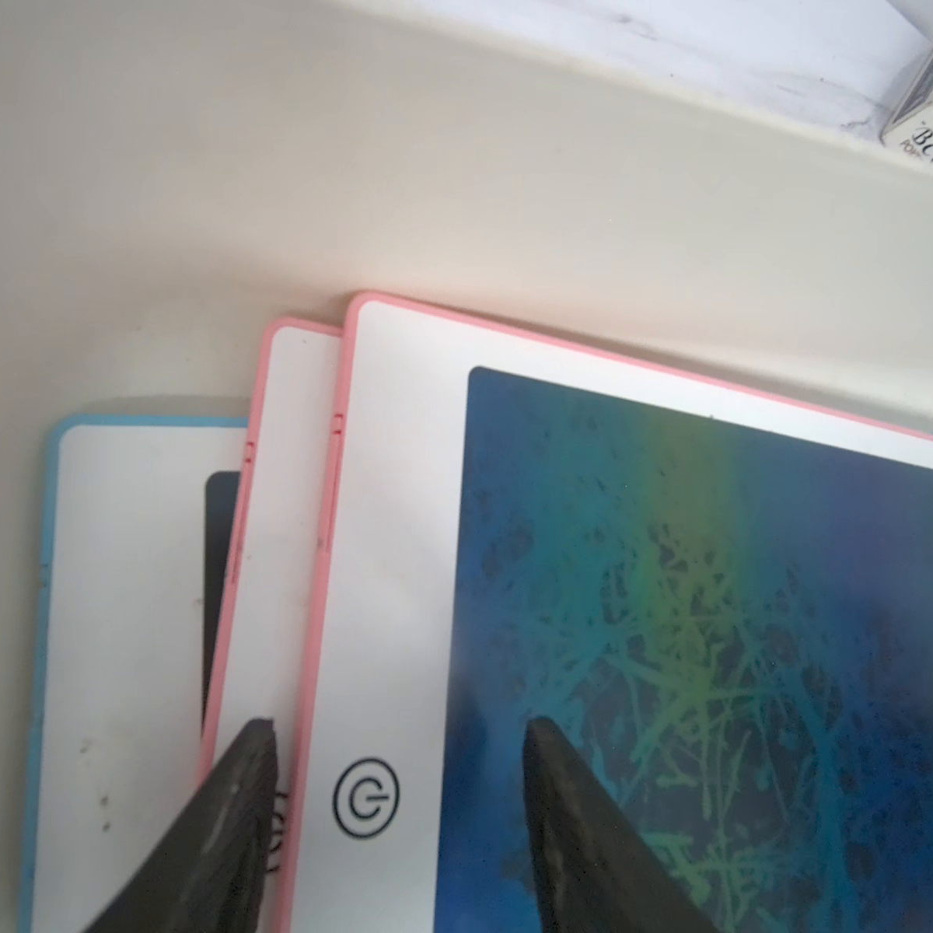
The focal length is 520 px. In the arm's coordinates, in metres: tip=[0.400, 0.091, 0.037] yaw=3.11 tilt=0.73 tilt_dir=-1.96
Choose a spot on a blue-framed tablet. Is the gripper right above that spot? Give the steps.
Blue-framed tablet: at (126, 606)
Going straight down, the gripper lands at: (397, 741)
Error right in the image ≈ -0.051 m
Error up in the image ≈ 0.024 m
Image right, in the arm's axes = (cos(yaw), sin(yaw)) = (cos(3.11), sin(3.11)) = (-1.000, 0.032)
Image up, in the arm's axes = (-sin(yaw), cos(yaw)) = (-0.032, -1.000)
Move = error right × image right + error up × image up = -0.051 × (-1.000, 0.032) + 0.024 × (-0.032, -1.000) = (0.050, -0.026) m
New position = tip + move = (0.400, 0.091) + (0.050, -0.026) = (0.450, 0.065) m
Distance to move = √(0.050² + (-0.026)²) = 0.056 m
Lined up (within 0.02 m)? 0.056 ≥ 0.02, so no
